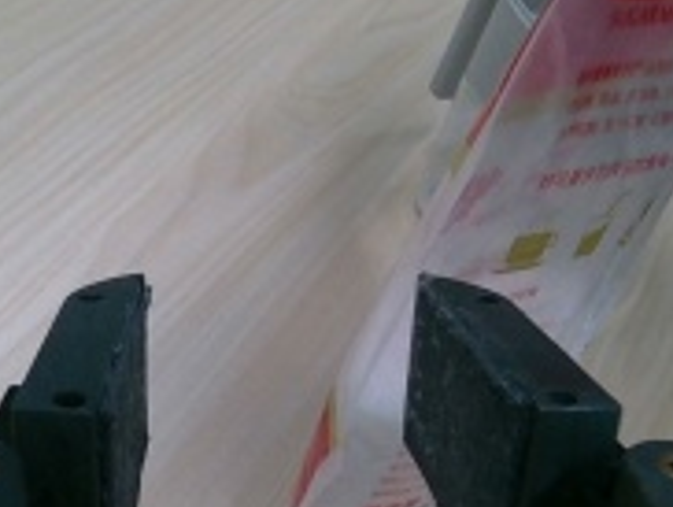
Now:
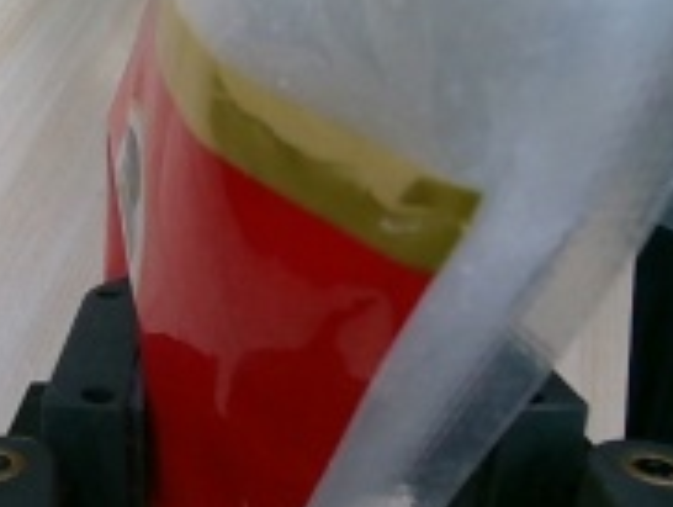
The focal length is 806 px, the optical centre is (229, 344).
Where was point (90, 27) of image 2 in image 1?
[361, 209]
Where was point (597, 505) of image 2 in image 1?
on the gripper
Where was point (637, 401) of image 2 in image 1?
out of view
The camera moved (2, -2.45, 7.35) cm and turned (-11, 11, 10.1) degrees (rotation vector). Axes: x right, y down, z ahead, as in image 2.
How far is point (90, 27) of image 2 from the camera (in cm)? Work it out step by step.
Match in image 1: (361, 209)
Lens distortion: small
With the camera's turn undone = (361, 209) rotated by (11, -11, -10.1) degrees = (167, 37)
Parallax in x = 167 - 90 = 77 px
Pixels from centre = 167 - 229 = -62 px
Depth = (focal length × move right - pixels from centre × move ahead) / parallax = (806 × 2 - (-62) × 7.35) / 77 = (1612 - (-455.7)) / 77 = 2067.7 / 77 = 26.9 cm
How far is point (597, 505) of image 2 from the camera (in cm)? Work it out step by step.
Match in image 1: it moves with the camera, so can't triangulate
Depth by eye ≈ 7.3 cm
